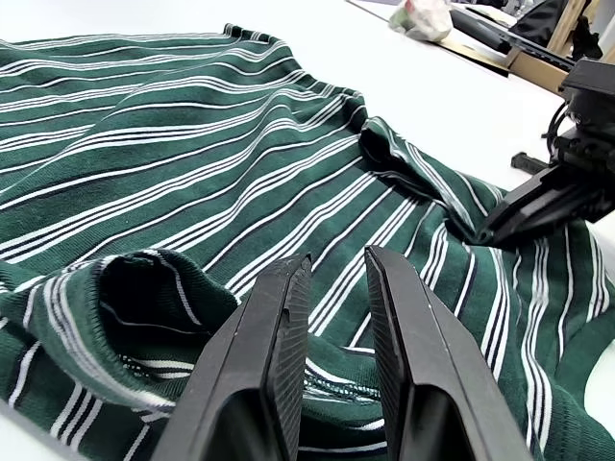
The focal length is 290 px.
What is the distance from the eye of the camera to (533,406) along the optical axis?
4.90 inches

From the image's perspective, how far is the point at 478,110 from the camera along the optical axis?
16.85 inches

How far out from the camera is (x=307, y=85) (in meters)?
0.331

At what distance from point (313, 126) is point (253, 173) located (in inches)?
4.27

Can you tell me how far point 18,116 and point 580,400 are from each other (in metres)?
0.382

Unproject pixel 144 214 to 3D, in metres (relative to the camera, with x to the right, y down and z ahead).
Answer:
(-0.096, -0.018, 0.162)

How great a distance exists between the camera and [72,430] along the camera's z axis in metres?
0.099

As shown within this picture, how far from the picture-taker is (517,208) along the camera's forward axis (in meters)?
0.220

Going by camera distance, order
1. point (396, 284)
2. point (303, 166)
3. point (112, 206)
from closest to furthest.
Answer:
point (396, 284) → point (112, 206) → point (303, 166)

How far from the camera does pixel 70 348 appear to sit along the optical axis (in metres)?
0.080

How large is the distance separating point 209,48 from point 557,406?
434 mm

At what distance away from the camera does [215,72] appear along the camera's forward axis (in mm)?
279

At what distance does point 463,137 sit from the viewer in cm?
35.9

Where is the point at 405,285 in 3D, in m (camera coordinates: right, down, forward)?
(0.022, 0.009, 0.072)

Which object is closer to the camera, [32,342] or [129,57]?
[32,342]

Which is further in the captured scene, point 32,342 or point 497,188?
point 497,188

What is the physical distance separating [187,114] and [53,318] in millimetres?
192

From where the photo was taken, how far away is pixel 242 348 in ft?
0.197

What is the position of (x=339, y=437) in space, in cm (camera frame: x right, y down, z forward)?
(0.8, 6.3, 9.6)

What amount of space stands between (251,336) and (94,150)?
0.170m

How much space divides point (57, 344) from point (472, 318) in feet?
0.568

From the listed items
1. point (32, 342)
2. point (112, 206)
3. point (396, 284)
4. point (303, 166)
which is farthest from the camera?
point (303, 166)

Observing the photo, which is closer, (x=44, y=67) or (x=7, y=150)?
(x=7, y=150)
